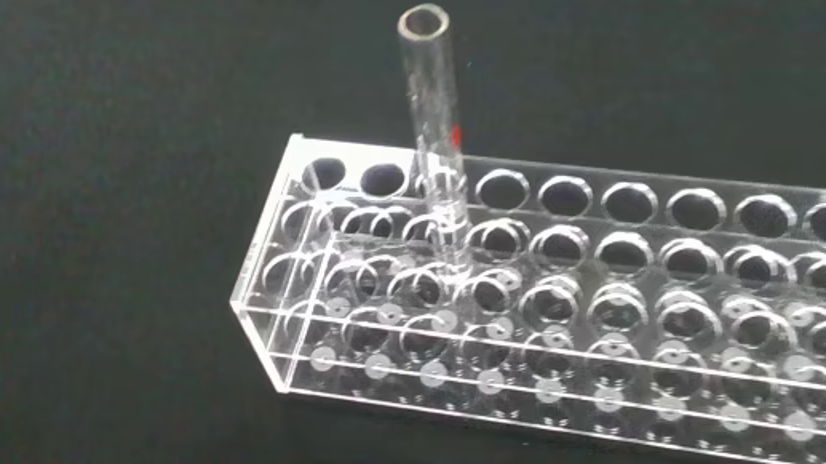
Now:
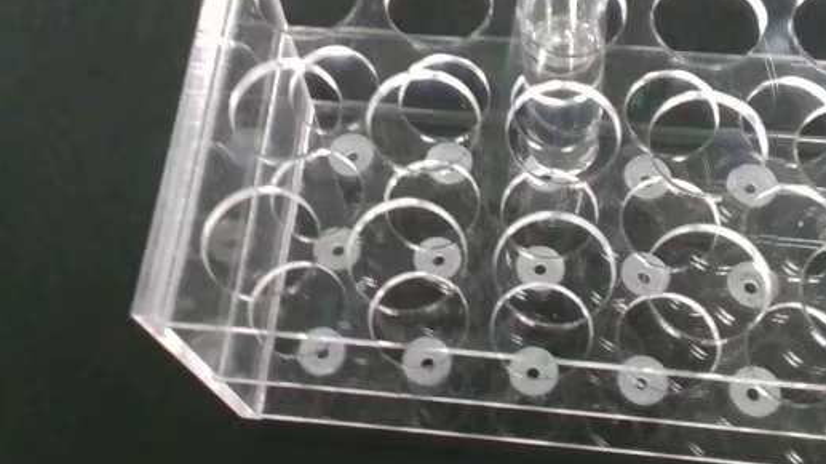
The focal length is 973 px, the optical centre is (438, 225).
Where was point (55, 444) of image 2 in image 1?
[180, 401]
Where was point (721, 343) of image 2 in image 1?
[529, 366]
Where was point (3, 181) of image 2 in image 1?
[165, 269]
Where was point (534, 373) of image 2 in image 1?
[433, 378]
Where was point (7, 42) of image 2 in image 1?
[173, 197]
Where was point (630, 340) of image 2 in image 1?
[488, 362]
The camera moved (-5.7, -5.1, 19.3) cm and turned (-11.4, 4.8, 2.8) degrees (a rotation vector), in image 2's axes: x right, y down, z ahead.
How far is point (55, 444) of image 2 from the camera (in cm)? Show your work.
In image 1: (180, 401)
Lens distortion: small
Without the rotation = (180, 401) rotated by (11.4, -4.8, -2.8) degrees = (100, 222)
Parallax in y = 222 - 444 = -222 px
Pixels from centre = 222 - 225 = -3 px
Depth = (focal length * move down - pixels from centre * move ahead) / parallax = (973 * (-5.1) - (-3) * 19.3) / (-222) = (-4962.3 - (-57.9)) / (-222) = -4904.4 / (-222) = 22.1 cm
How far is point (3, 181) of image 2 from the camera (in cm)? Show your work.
In image 1: (165, 269)
Lens distortion: small
Without the rotation = (165, 269) rotated by (11.4, -4.8, -2.8) degrees = (69, 89)
Parallax in y = 89 - 181 = -92 px
Pixels from centre = 89 - 225 = -136 px
Depth = (focal length * move down - pixels from centre * move ahead) / parallax = (973 * (-5.1) - (-136) * 19.3) / (-92) = (-4962.3 - (-2624.8)) / (-92) = -2337.5 / (-92) = 25.4 cm
